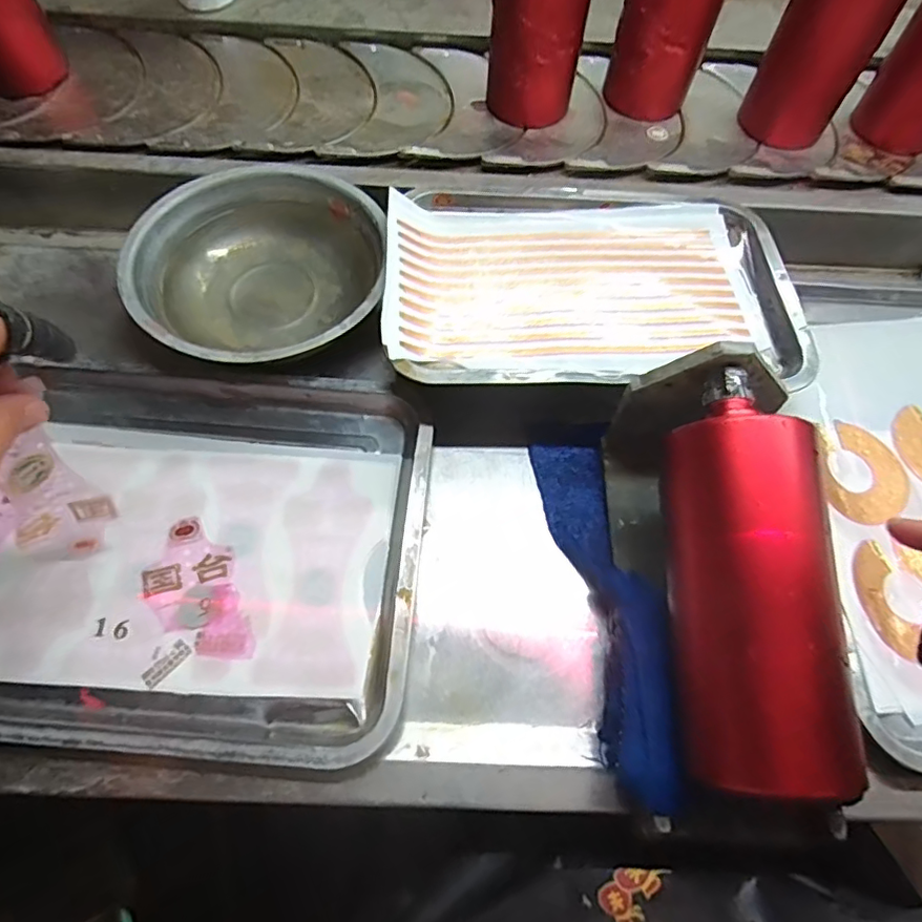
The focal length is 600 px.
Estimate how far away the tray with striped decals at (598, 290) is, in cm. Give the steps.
Edges: (382, 298), (803, 306)
Actual size ≈ 31.9 cm
Apparent size = √((803 − 382)² + (306 − 298)²) = 421 px
Distance = focal length × actual size ÷ apparent size = 600 × 31.9 ÷ 421 = 45.5 cm
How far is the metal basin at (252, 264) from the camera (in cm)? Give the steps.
Edges: (116, 264), (385, 264)
Actual size ≈ 21.3 cm
Apparent size = 385 − 116 = 269 px
Distance = focal length × actual size ÷ apparent size = 600 × 21.3 ÷ 269 = 47.5 cm
